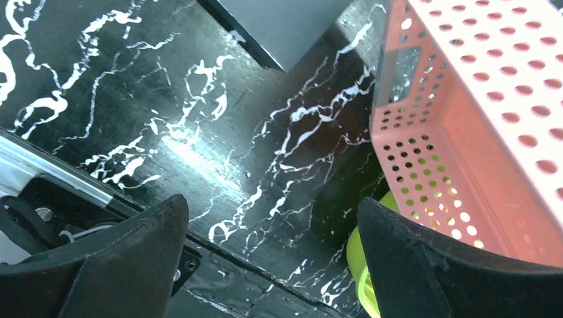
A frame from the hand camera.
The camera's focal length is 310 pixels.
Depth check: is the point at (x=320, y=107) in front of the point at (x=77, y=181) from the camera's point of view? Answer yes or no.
No
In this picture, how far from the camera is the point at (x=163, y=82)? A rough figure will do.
That's 0.30 meters.
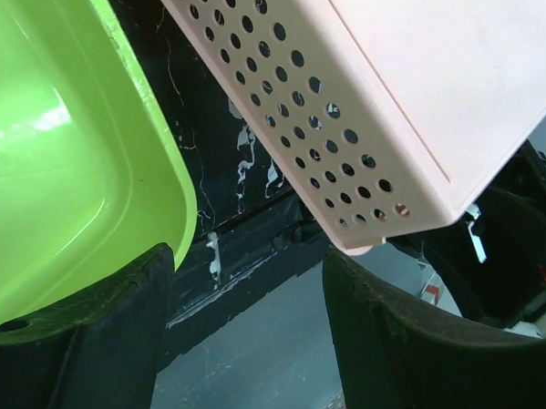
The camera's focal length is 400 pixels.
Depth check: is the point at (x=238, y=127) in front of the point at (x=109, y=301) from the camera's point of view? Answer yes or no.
No
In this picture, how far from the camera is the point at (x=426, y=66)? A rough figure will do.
That's 0.19 meters.
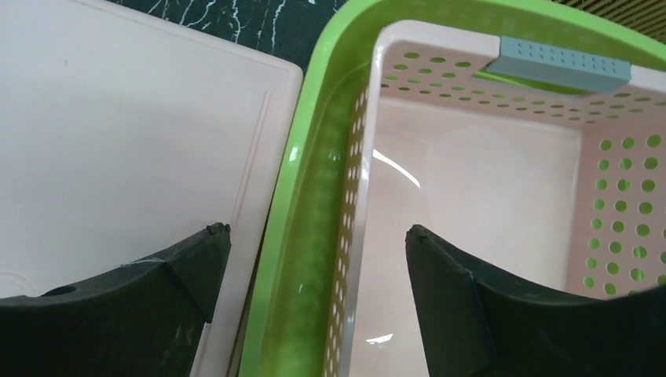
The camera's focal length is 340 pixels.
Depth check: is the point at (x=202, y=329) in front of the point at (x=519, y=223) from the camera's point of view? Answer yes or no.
Yes
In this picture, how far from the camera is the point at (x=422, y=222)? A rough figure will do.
That's 0.25 meters.
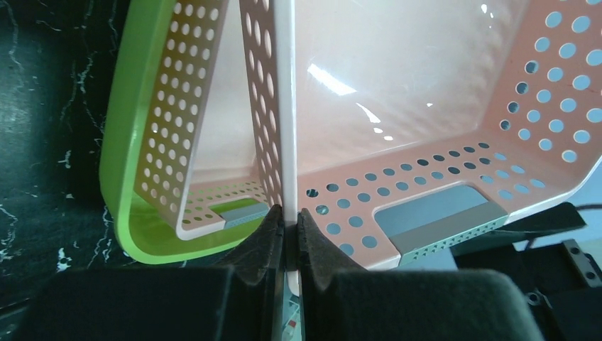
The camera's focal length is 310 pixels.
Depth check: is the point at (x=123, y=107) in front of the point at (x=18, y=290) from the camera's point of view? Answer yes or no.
Yes
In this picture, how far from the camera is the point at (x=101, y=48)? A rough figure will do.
That's 0.24 meters.
